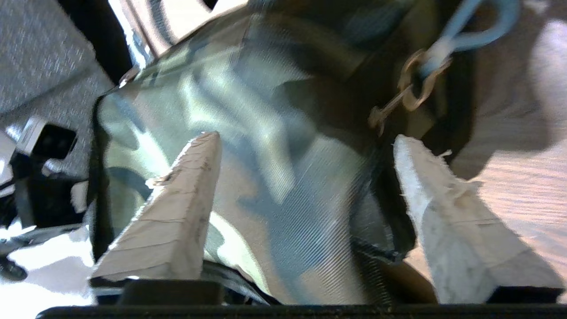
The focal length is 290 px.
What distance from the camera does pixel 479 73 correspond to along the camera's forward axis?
251 mm

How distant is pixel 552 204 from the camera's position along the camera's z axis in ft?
0.91

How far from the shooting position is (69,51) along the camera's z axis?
54.4cm

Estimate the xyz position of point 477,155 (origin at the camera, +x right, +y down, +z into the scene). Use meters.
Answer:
(0.203, -0.006, 0.298)

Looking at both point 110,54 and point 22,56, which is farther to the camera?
point 110,54

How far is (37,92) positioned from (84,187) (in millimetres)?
401

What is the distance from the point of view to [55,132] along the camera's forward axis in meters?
0.32

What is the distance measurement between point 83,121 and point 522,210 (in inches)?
30.23

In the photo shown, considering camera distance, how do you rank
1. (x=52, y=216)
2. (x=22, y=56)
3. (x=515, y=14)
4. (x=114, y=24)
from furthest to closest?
(x=114, y=24)
(x=22, y=56)
(x=52, y=216)
(x=515, y=14)

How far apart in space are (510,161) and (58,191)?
455 millimetres

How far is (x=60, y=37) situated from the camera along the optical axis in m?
0.53

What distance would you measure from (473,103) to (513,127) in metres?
0.04

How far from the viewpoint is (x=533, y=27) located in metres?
0.21

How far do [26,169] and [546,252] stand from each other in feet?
1.89

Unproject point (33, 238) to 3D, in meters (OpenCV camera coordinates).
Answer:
(-0.254, 0.077, 0.285)

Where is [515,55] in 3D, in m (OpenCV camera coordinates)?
(0.185, -0.085, 0.225)

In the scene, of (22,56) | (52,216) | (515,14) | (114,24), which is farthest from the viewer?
(114,24)

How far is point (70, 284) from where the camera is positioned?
661 millimetres

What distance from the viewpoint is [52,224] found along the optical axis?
271 mm

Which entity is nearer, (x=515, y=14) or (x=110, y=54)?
(x=515, y=14)

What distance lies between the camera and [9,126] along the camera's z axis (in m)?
0.53

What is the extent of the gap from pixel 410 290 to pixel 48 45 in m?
0.81
